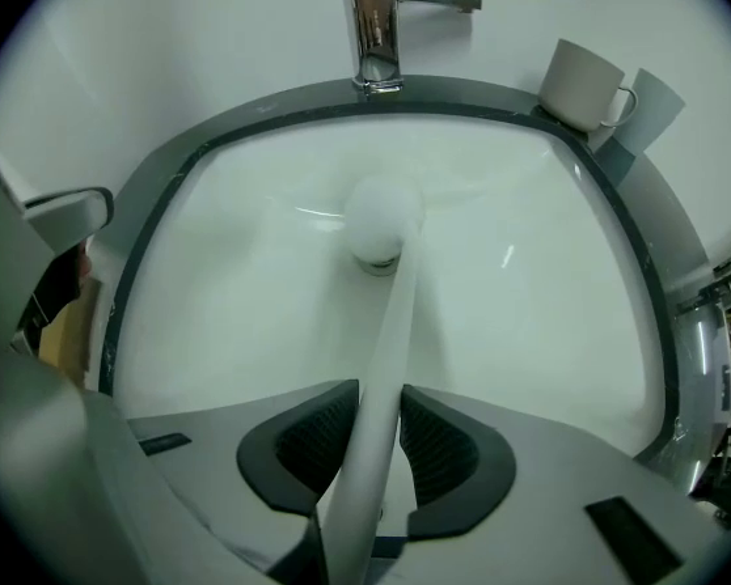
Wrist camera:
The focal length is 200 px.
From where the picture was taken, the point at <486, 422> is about 5.5 centimetres away.
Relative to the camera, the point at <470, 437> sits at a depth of 4.8 centimetres.
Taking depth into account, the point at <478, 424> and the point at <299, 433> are 6.1 centimetres apart.
